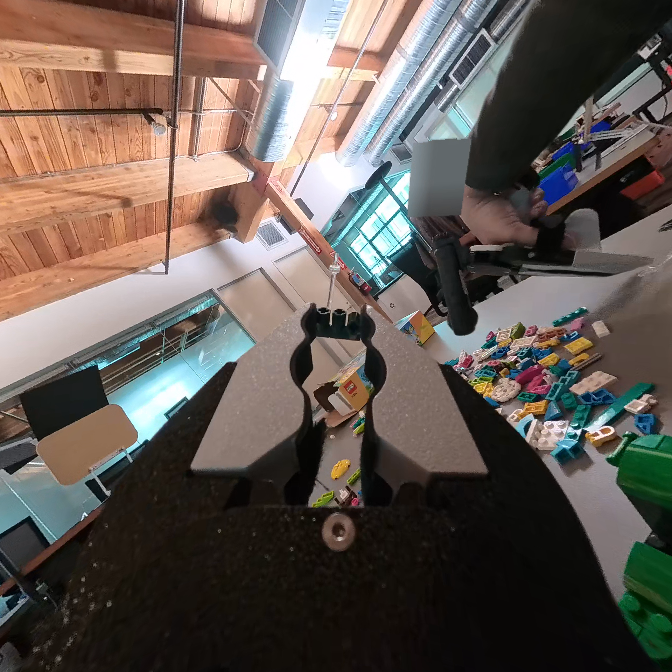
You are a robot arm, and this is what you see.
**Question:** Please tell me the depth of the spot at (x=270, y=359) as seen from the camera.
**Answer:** 0.10 meters

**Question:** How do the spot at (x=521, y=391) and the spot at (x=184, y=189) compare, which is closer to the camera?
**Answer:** the spot at (x=521, y=391)

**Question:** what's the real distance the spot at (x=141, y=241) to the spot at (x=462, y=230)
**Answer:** 4.10 meters

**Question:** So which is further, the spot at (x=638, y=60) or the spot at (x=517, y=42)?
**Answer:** the spot at (x=638, y=60)

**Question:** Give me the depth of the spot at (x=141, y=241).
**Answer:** 3.88 meters

